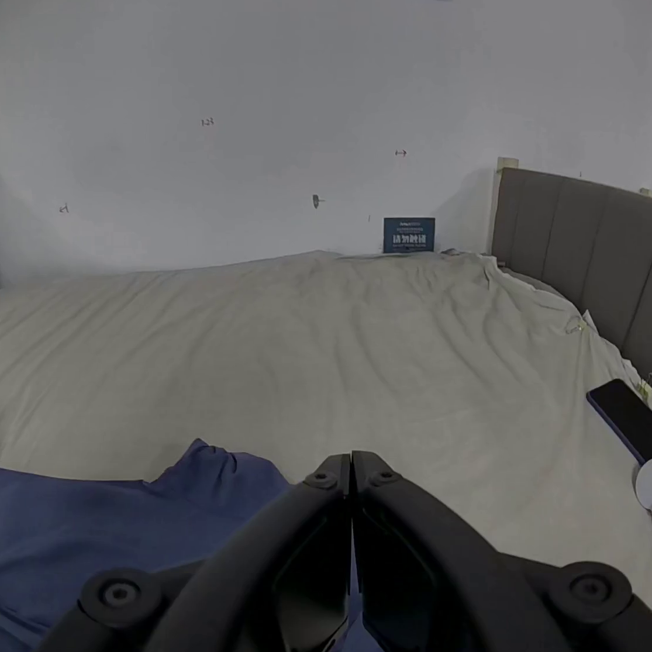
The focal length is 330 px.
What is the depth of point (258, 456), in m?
0.34
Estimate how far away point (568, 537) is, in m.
0.25
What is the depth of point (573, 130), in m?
0.96
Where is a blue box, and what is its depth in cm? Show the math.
Position in the image: (405, 234)
Edges: (383, 235), (433, 235)
Apparent span = 433 - 383 = 50 px
Actual span ≈ 17.5 cm
Distance from the camera = focal length · actual span / apparent span = 330 · 17.5 / 50 = 115.5 cm
